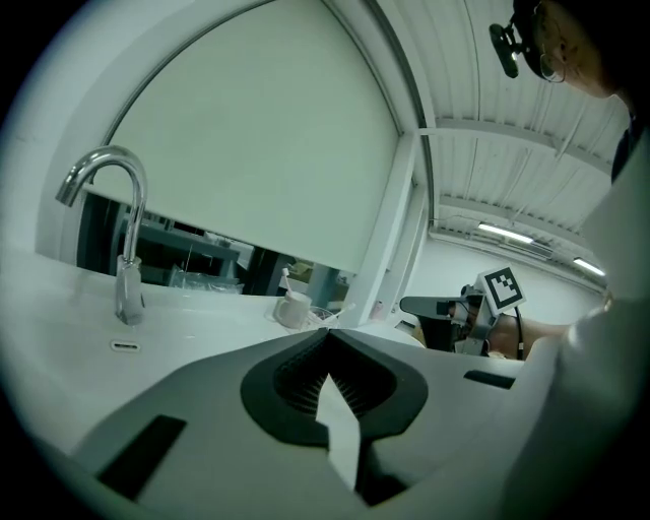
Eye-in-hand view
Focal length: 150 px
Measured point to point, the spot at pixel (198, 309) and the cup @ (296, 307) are 0.8 ft apart.
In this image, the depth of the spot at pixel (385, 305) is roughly 7.0 ft.
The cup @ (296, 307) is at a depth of 1.4 ft.
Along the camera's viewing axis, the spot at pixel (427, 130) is 4.2 ft out.
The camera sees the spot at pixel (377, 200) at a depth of 4.2 ft.
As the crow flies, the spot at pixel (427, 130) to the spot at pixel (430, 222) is 9.9 ft.
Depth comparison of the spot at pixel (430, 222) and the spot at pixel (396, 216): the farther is the spot at pixel (430, 222).
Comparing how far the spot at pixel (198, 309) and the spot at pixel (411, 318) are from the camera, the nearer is the spot at pixel (198, 309).
